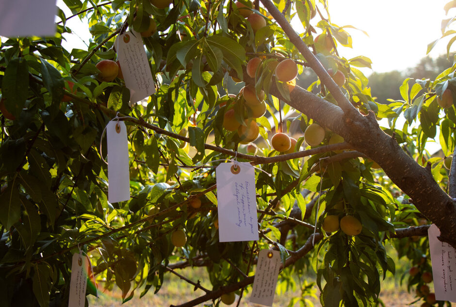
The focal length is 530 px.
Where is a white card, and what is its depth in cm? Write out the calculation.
Position in the image: (118, 162)
Edges: (116, 120), (119, 201)
Apparent size = sqrt((119 - 116)^2 + (201 - 120)^2) = 81 px
Actual size ≈ 12.3 cm
Distance from the camera = focal length * actual size / apparent size = 530 * 12.3 / 81 = 80.5 cm
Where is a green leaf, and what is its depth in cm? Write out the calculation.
Position in the image: (52, 81)
Edges: (42, 59), (60, 101)
Apparent size = sqrt((60 - 42)^2 + (101 - 59)^2) = 46 px
Actual size ≈ 6.5 cm
Distance from the camera = focal length * actual size / apparent size = 530 * 6.5 / 46 = 74.9 cm
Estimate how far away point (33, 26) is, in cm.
63.5
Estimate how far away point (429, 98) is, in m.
1.026
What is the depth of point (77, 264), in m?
0.949
